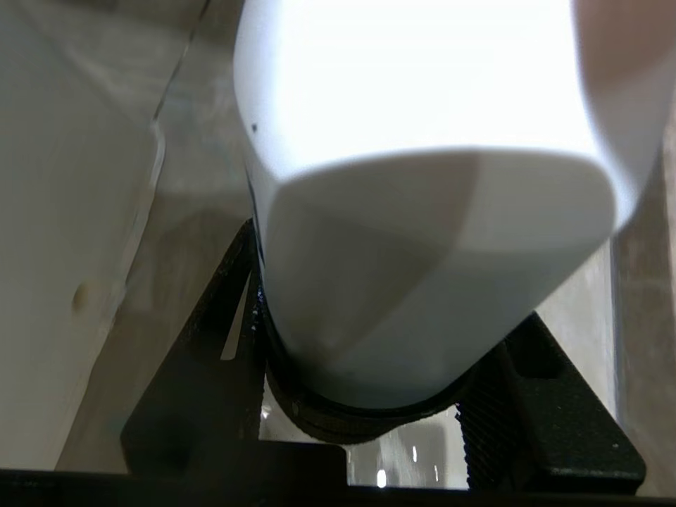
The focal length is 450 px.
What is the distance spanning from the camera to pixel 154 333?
0.266 metres

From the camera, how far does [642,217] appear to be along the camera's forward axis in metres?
0.320

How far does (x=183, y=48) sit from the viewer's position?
353mm

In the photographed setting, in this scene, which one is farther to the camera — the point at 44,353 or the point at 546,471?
the point at 44,353

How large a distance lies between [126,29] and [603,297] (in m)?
0.411

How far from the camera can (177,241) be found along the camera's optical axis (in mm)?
290

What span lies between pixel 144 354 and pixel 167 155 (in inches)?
5.52

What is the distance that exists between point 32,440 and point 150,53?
11.15 inches

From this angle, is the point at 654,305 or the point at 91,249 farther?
the point at 654,305

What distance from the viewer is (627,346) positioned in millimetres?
301

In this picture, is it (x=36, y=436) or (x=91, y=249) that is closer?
(x=36, y=436)

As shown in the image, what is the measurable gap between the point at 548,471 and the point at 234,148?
29.9cm

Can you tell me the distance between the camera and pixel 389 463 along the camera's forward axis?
26.1 cm

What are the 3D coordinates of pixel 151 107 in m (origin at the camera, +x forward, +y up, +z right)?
(0.329, 0.108, -0.138)

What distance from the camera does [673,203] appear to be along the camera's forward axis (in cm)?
30.4

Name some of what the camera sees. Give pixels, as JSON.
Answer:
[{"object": "white bottle", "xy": [426, 211]}]

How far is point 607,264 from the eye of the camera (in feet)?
1.093

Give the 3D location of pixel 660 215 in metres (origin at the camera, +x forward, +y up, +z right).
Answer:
(0.307, 0.025, 0.212)
